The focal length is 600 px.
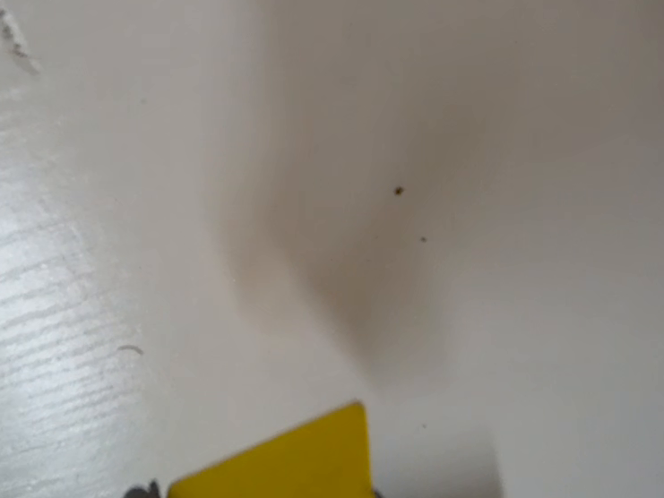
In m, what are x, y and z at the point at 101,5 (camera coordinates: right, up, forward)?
(-0.036, 0.036, 0.087)

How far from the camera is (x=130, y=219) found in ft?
0.352

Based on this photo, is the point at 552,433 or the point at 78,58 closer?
the point at 78,58

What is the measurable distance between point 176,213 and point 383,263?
0.042 meters

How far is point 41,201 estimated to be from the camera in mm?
102

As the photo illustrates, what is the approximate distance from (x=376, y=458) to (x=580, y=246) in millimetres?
65

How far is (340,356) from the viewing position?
13.4 centimetres

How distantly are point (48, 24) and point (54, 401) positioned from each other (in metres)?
0.076

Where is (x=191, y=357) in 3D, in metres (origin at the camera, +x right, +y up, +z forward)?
(-0.030, -0.021, 0.127)

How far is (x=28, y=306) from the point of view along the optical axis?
112 millimetres

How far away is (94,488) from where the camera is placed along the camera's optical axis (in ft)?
0.461

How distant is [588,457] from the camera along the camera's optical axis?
0.164m

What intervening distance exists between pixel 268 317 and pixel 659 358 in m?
0.091

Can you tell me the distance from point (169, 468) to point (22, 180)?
0.244 feet

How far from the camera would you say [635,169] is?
0.124 metres

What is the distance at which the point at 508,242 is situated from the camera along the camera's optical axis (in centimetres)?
12.7

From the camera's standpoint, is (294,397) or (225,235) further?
(294,397)

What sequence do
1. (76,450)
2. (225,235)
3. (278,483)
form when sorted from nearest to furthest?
(278,483) → (225,235) → (76,450)

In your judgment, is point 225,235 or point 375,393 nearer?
point 225,235

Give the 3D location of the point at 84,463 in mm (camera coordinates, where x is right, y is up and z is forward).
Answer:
(-57, -45, 136)

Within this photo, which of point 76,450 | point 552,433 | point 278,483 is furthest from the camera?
point 552,433

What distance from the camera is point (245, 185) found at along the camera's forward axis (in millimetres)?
108
